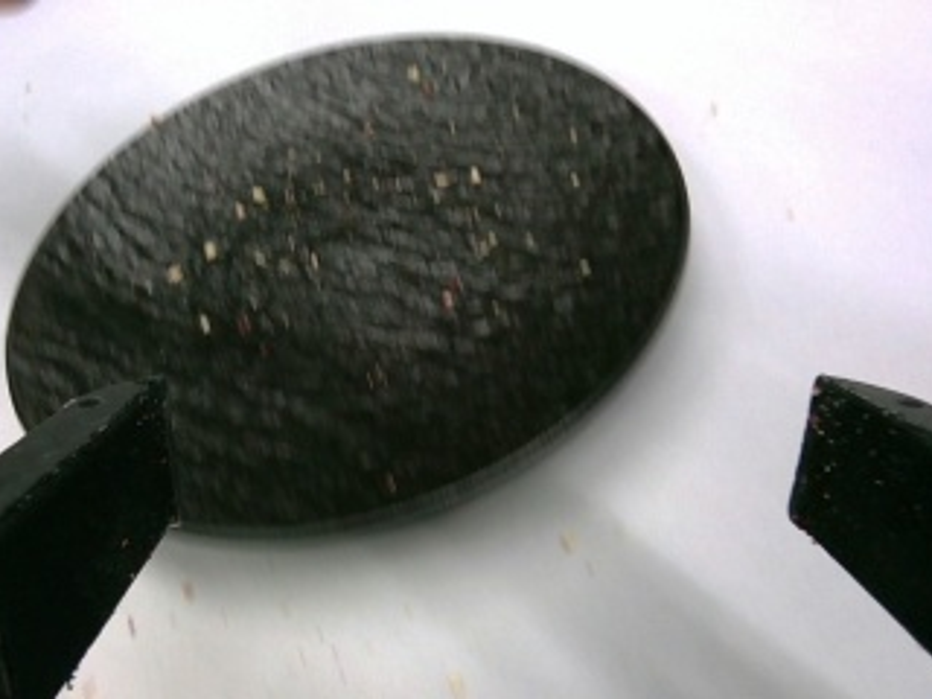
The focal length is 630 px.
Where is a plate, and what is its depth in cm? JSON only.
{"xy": [362, 275], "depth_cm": 19.7}
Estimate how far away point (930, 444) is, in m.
0.068
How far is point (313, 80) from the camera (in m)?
0.254
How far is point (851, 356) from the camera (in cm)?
16.0
